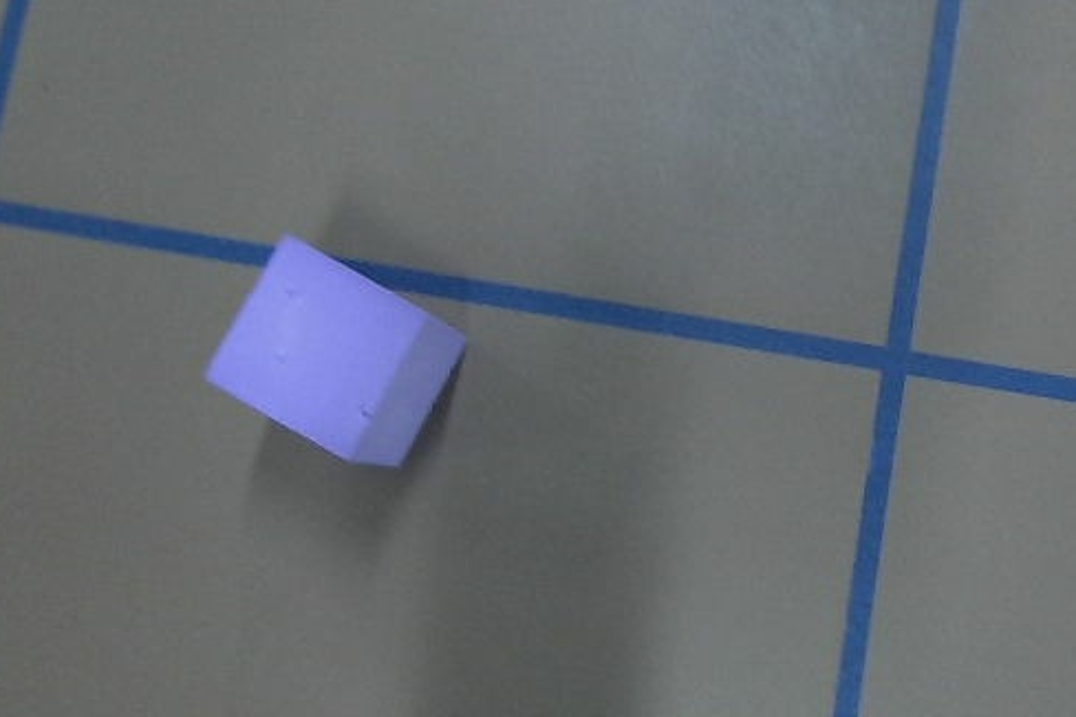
[request] is the purple block over 160 millimetres wide
[reply] Nope
